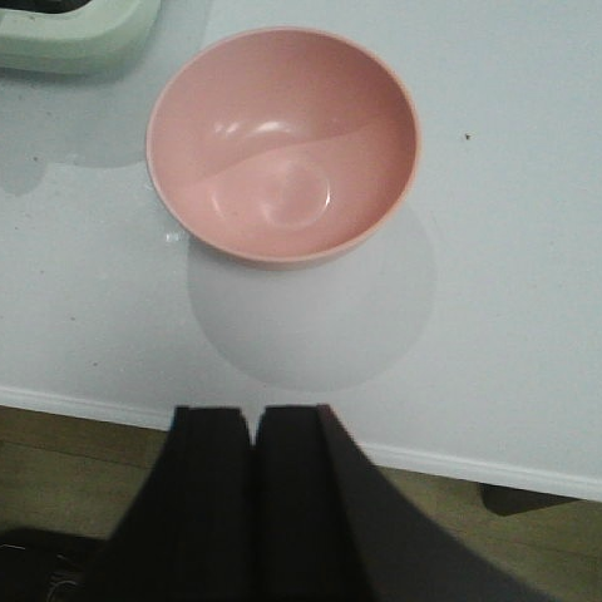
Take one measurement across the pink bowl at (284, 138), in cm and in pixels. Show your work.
Real size ≈ 13.2 cm
Edge pixels: (195, 56), (370, 231)
Apparent size = √((370 - 195)² + (231 - 56)²) = 247 px
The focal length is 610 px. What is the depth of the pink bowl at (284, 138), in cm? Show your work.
Depth = focal length × real size / apparent size = 610 × 13.2 / 247 = 32.6 cm
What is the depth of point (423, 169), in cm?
35.7
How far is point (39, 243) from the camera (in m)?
0.349
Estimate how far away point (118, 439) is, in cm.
106.5
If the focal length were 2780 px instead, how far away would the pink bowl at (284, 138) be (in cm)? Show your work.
Depth = focal length × real size / apparent size = 2780 × 13.2 / 247 = 148.6 cm
